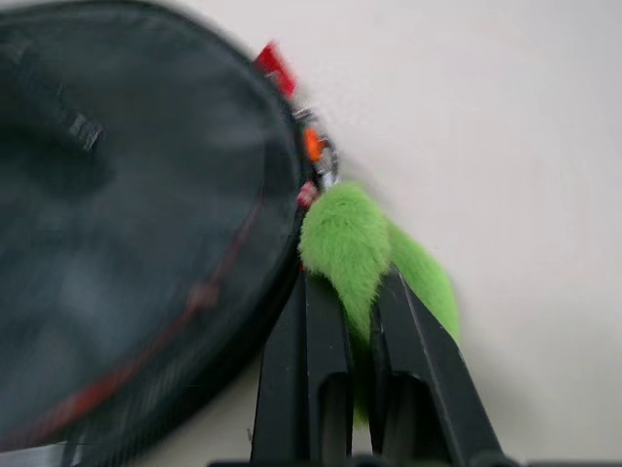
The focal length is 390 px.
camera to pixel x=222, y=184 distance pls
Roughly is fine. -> Approx. 12 centimeters.
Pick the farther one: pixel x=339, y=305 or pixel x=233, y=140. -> Pixel x=233, y=140.
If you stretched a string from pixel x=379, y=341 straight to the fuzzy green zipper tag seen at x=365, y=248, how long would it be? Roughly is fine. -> Approx. 2 centimeters.
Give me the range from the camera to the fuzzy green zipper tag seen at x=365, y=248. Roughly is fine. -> Approx. 8 centimeters.
